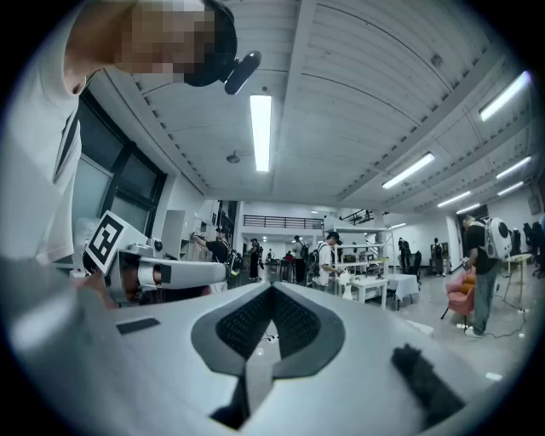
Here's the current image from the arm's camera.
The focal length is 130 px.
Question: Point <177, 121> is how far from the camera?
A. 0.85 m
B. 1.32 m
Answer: B

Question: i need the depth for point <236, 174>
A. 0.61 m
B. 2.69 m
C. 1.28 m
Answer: B

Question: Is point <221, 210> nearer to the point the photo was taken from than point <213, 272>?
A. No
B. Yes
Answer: A

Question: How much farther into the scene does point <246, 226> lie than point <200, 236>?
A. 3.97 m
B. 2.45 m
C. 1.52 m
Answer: B

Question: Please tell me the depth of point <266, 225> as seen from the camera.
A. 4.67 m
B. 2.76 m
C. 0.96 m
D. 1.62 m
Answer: A

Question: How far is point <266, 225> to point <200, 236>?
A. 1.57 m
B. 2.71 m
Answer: B

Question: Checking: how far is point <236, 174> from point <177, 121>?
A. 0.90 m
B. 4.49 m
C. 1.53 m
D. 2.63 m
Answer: C

